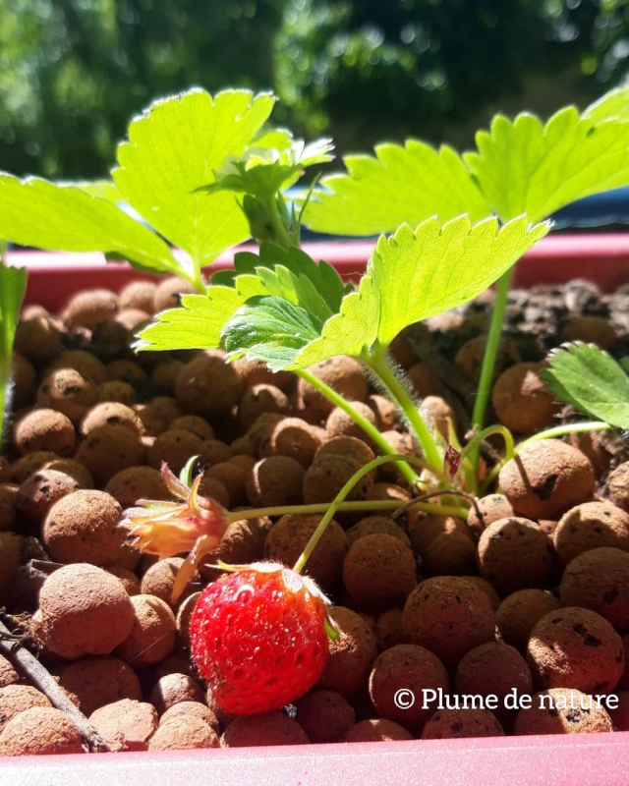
<question>Tell me if the red strawberry at pixel [259, 638] would slide into a 2 in opening without touching the sides.</question>
<answer>yes</answer>
<question>Could you estimate how far the green stem at pixel [491, 354] is from the camera in inches? No need to be exact.</question>
<answer>~10 in</answer>
<question>What's the distance to the hairy stem at pixel [358, 421] from the camera position in inches? No need to be exact.</question>
<answer>~10 in</answer>
